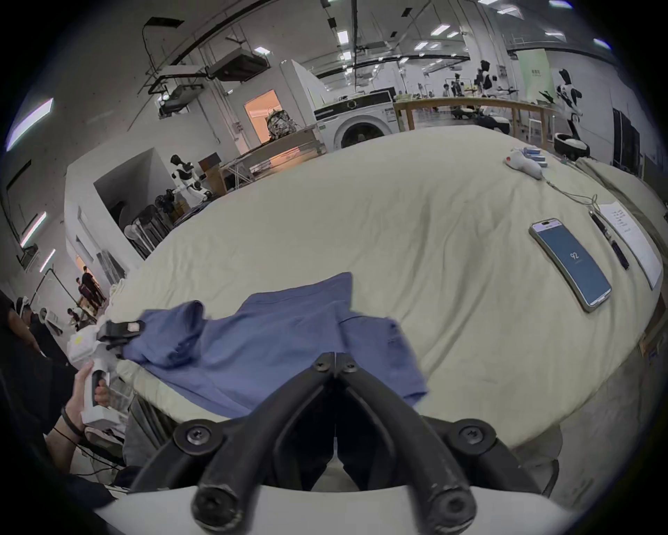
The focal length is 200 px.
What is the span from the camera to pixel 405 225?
28.8 cm

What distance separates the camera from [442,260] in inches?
8.63

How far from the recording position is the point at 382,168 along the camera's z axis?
1.642 feet

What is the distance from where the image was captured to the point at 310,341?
0.182 metres

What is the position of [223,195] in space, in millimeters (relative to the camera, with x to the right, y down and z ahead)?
(-2829, -1854, 4356)

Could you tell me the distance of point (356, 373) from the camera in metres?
0.087

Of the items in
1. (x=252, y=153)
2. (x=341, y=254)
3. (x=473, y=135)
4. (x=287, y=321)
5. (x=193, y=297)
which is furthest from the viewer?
(x=252, y=153)

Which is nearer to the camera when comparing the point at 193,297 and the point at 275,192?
the point at 193,297

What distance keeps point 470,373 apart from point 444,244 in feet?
0.538

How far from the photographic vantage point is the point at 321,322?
0.205 m

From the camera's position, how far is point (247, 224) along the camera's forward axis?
0.528m

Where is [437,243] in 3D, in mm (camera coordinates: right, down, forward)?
(137, -31, 239)

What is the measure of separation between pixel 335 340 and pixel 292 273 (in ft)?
0.493

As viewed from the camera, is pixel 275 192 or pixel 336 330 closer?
pixel 336 330

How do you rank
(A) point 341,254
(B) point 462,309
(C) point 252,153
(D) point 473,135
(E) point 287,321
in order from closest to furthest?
(B) point 462,309 → (E) point 287,321 → (A) point 341,254 → (D) point 473,135 → (C) point 252,153

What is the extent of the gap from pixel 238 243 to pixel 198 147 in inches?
248.35

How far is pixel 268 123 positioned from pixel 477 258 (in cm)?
195.1

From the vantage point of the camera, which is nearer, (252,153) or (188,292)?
(188,292)

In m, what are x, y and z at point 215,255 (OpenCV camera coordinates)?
(-0.311, -0.032, 0.461)

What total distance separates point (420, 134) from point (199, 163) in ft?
18.638

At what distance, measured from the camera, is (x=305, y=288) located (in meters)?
0.264

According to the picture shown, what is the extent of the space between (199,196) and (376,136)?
3632 millimetres

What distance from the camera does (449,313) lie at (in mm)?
173
